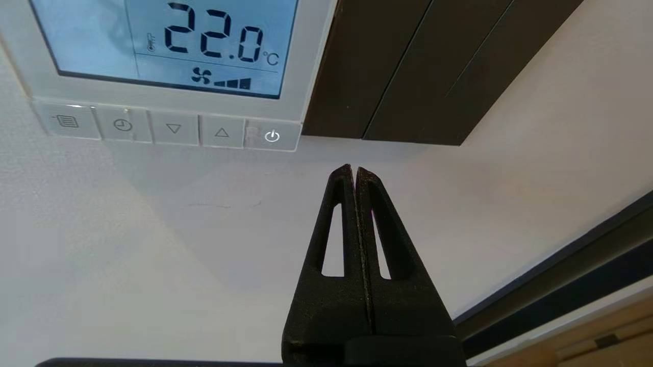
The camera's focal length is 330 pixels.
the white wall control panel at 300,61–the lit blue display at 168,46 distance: 3.8 cm
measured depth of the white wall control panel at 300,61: 10.4 cm
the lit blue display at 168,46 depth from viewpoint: 9.3 cm
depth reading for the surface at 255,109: 11.5 cm
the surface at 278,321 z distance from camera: 34.8 cm
